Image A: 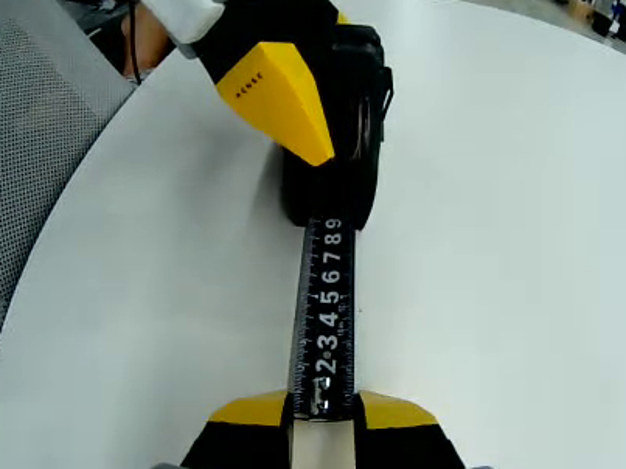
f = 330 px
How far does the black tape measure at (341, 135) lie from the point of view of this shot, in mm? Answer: 130 millimetres
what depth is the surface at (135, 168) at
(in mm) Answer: 213 millimetres
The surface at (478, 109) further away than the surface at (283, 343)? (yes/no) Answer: yes
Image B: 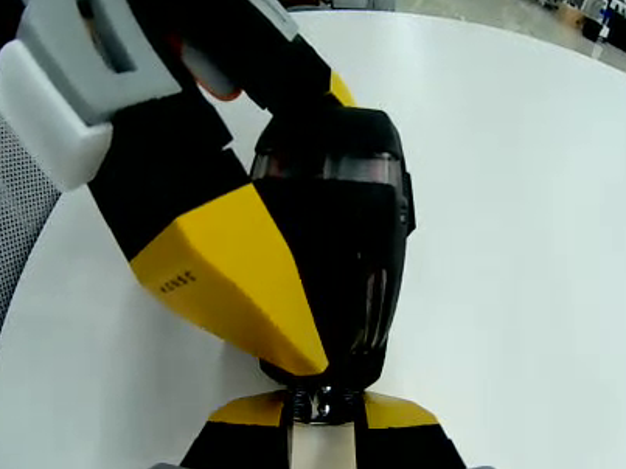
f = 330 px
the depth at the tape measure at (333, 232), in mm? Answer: 77 millimetres
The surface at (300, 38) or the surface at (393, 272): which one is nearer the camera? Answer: the surface at (393, 272)
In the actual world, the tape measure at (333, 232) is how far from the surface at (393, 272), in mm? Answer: 19 millimetres
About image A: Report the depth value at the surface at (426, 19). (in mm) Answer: 325 millimetres
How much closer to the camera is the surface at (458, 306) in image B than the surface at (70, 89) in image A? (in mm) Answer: 90 millimetres
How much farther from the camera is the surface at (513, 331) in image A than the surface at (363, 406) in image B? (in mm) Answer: 38 millimetres
